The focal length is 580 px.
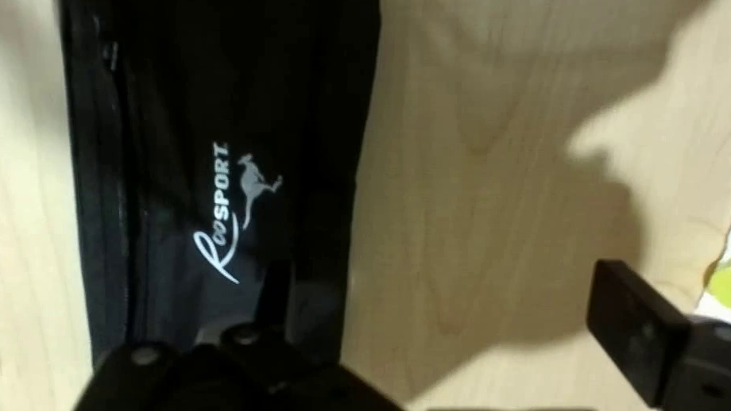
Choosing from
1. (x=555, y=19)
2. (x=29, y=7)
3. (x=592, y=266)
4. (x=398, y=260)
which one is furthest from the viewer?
(x=592, y=266)

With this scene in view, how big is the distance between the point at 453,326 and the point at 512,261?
0.141 ft

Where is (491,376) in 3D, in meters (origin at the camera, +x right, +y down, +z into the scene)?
(0.067, 0.091, 0.309)

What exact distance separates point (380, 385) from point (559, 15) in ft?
0.613

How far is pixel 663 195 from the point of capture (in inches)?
11.40

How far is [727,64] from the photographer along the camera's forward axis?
0.268 m

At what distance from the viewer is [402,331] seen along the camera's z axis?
0.280 meters

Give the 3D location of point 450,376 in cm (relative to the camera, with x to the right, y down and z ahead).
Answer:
(4.4, 8.9, 30.1)

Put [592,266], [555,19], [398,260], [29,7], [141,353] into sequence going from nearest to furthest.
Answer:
1. [141,353]
2. [29,7]
3. [555,19]
4. [398,260]
5. [592,266]

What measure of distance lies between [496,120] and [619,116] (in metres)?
0.059

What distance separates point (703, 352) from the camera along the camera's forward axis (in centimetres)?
11.5

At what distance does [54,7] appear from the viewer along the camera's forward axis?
18.5cm

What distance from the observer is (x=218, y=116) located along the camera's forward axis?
199mm

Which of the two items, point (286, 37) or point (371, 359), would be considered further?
point (371, 359)

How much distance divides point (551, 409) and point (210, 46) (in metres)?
0.269

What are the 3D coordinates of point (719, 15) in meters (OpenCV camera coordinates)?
(0.149, -0.080, 0.257)

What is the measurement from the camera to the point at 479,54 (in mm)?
234

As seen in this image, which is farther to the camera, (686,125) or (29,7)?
(686,125)

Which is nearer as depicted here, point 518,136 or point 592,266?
point 518,136

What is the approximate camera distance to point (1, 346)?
0.732 ft

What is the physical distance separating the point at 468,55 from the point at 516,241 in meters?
0.093

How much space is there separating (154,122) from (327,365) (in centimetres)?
12.9

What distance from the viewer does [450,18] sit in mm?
224
